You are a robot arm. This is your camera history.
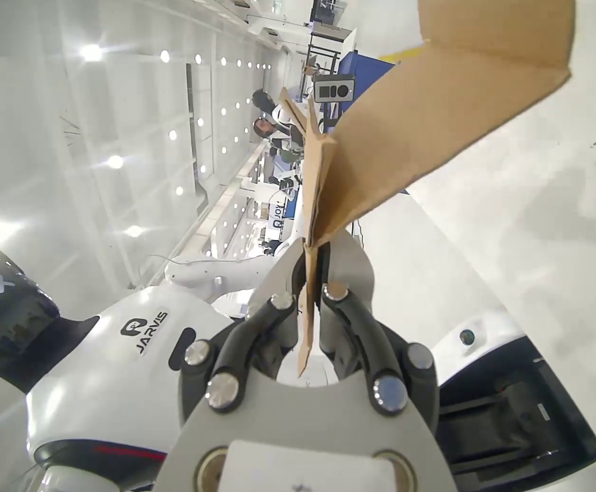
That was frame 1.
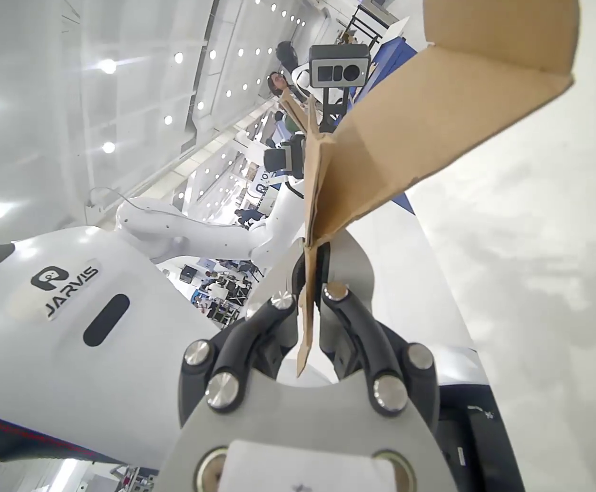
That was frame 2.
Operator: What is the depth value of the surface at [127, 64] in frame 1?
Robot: The depth of the surface at [127, 64] in frame 1 is 3.405m.
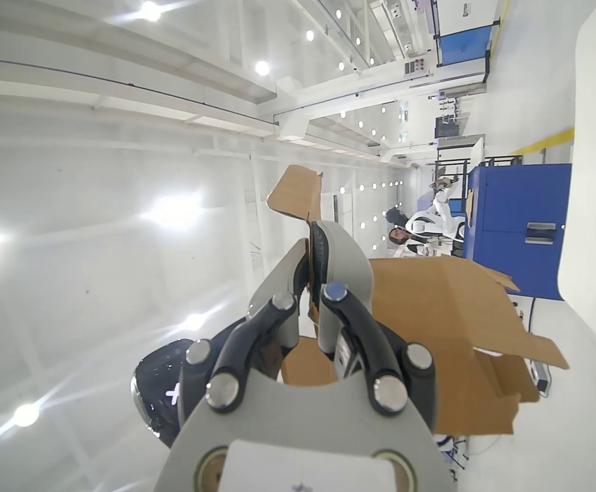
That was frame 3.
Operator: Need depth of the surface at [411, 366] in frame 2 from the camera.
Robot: As far as I can tell, the surface at [411, 366] in frame 2 is 0.066m from the camera.
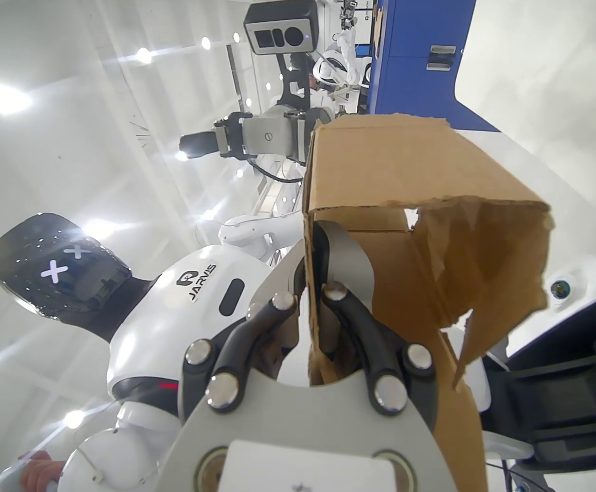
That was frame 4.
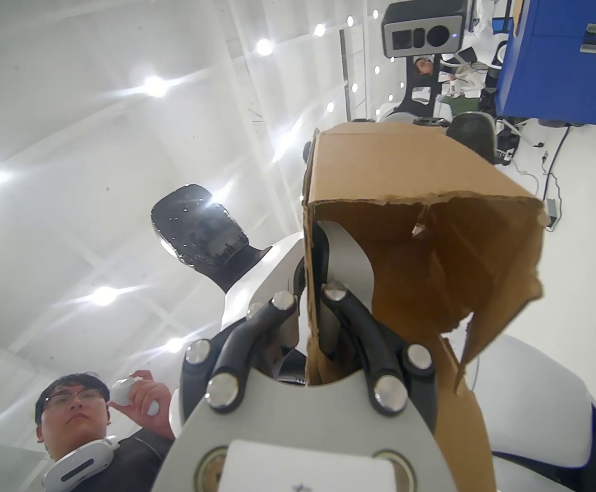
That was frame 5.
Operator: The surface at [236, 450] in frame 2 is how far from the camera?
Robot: Along the camera's viewing axis, the surface at [236, 450] in frame 2 is 0.048m out.
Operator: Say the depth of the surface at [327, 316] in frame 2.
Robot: The surface at [327, 316] in frame 2 sits 0.086m from the camera.
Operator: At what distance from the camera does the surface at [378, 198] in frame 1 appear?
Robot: As far as I can tell, the surface at [378, 198] in frame 1 is 0.073m from the camera.
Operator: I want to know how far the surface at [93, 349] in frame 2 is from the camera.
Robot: The camera is separated from the surface at [93, 349] in frame 2 by 0.252m.
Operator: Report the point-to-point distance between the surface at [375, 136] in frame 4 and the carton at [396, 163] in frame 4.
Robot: Taking depth into account, the surface at [375, 136] in frame 4 and the carton at [396, 163] in frame 4 are 0.033m apart.
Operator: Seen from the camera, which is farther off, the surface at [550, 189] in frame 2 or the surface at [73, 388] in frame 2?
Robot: Of the surface at [550, 189] in frame 2 and the surface at [73, 388] in frame 2, the more distant from the viewpoint is the surface at [550, 189] in frame 2.
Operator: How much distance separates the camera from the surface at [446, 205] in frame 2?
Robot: Relative to the camera, the surface at [446, 205] in frame 2 sits at a depth of 0.440m.
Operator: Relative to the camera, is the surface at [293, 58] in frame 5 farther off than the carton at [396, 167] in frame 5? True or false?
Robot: True
